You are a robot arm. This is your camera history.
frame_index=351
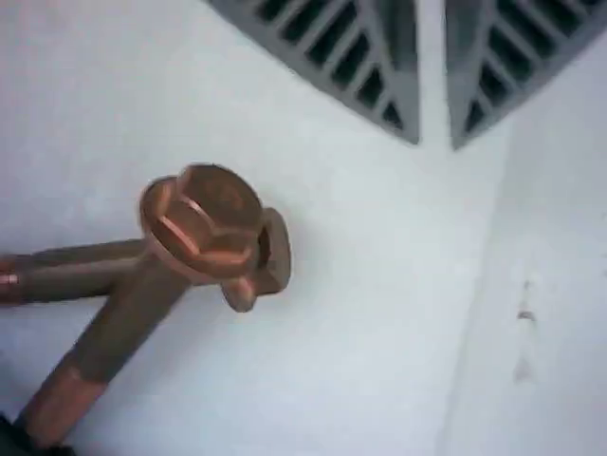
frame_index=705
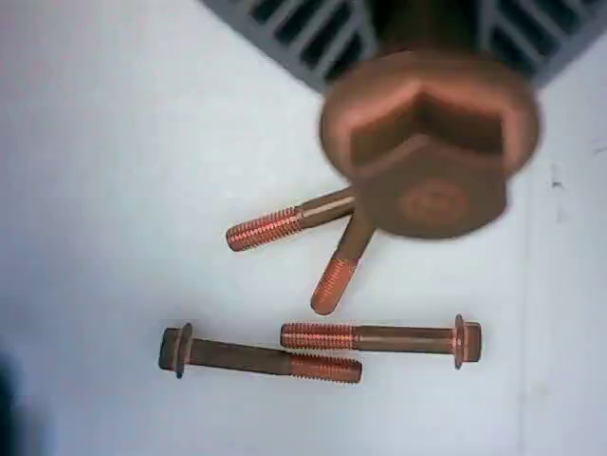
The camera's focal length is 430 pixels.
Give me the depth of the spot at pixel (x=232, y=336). Approximately 29.7 cm
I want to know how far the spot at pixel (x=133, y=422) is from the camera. Approximately 27.8 cm
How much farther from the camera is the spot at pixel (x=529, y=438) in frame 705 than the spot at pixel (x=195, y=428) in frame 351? 12.7 cm
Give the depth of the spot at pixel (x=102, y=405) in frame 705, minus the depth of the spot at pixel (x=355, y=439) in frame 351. 12.7 cm
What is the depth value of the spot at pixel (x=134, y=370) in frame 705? Approximately 28.8 cm
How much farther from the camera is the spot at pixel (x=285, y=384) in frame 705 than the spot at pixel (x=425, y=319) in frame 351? 12.4 cm
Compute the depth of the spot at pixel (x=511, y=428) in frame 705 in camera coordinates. Approximately 28.2 cm
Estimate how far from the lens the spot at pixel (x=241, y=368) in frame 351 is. Approximately 15.8 cm
